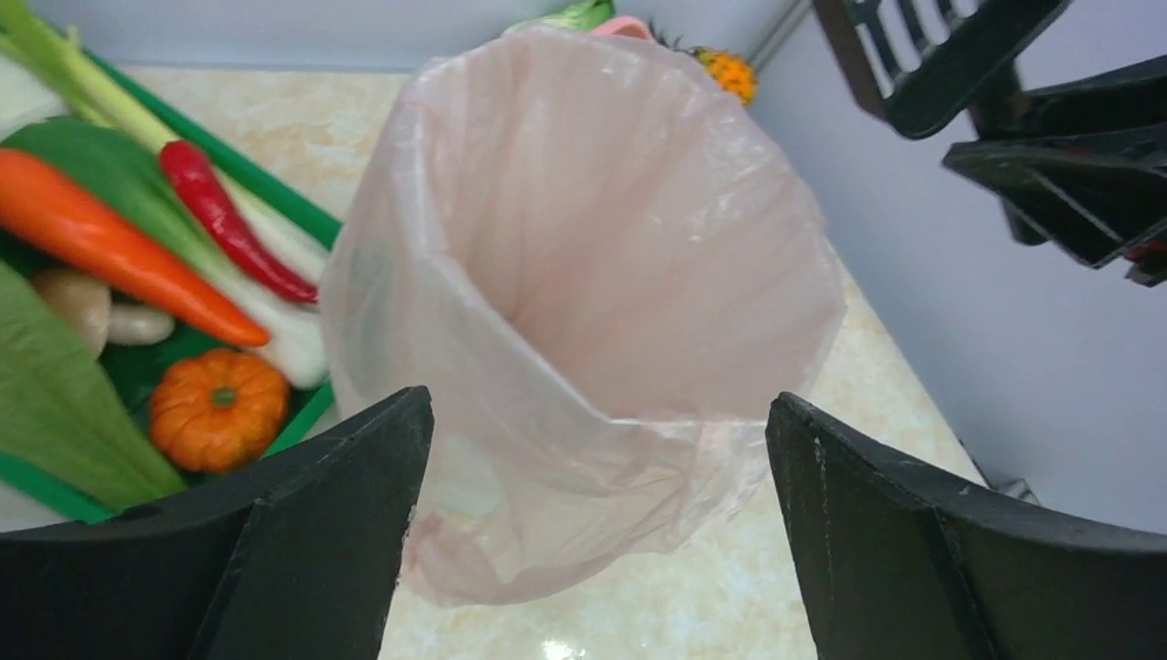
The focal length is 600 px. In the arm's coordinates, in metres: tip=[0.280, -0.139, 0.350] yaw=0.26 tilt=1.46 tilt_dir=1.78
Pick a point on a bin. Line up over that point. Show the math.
Bin: pixel (592, 275)
Where the gripper would land: (433, 559)
Offset right in the image: about 0.077 m
Offset up in the image: about 0.189 m
Image right, in the arm's axes = (cos(yaw), sin(yaw)) = (cos(0.26), sin(0.26)) = (0.966, 0.257)
Image up, in the arm's axes = (-sin(yaw), cos(yaw)) = (-0.257, 0.966)
Move = offset right * image right + offset up * image up = 0.077 * (0.966, 0.257) + 0.189 * (-0.257, 0.966) = (0.026, 0.202) m
New position = tip + move = (0.280, -0.139) + (0.026, 0.202) = (0.306, 0.063) m
Distance to move = sqrt(0.026^2 + 0.202^2) = 0.204 m
Already lined up (within 0.02 m)? 0.204 >= 0.02, so no
